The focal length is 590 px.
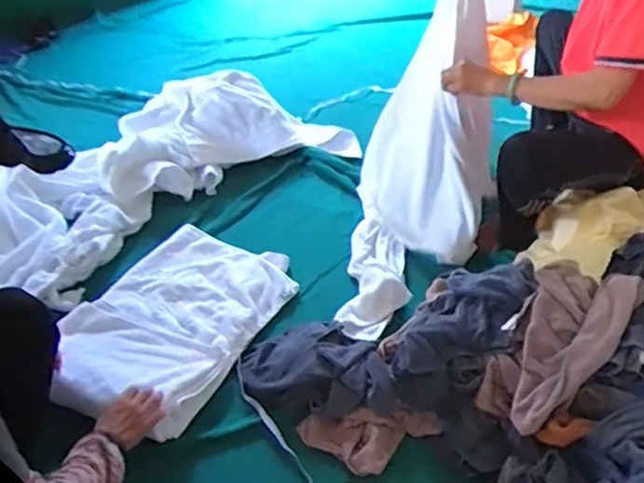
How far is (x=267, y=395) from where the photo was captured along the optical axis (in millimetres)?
1099

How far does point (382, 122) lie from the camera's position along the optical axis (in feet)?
5.087

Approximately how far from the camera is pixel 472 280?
114.3 centimetres

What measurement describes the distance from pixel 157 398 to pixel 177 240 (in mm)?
564

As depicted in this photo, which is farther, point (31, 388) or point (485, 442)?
point (485, 442)

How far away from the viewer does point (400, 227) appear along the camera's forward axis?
1497mm

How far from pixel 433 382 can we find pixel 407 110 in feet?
2.345

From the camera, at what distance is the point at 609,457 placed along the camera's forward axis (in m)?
0.868

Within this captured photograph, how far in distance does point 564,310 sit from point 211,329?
694 millimetres

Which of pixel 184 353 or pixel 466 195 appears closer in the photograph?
pixel 184 353

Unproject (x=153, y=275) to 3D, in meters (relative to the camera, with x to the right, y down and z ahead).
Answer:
(-0.397, 0.080, 1.407)

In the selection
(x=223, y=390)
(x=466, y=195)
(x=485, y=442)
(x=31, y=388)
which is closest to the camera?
(x=31, y=388)

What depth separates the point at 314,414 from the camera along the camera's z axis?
1077mm

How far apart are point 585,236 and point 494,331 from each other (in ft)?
1.185

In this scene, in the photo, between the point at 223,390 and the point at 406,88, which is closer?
the point at 223,390

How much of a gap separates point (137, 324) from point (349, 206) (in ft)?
2.167

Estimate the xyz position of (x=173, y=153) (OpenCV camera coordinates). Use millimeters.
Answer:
(-414, -247, 1671)

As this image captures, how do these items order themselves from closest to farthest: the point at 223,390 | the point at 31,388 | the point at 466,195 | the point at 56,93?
the point at 31,388, the point at 223,390, the point at 466,195, the point at 56,93

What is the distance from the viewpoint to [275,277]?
137.3 cm

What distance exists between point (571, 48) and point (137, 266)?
1.115 m

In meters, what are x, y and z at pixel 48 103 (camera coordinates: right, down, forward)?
(-1.058, -0.537, 2.323)

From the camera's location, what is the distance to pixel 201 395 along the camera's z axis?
1.101 metres
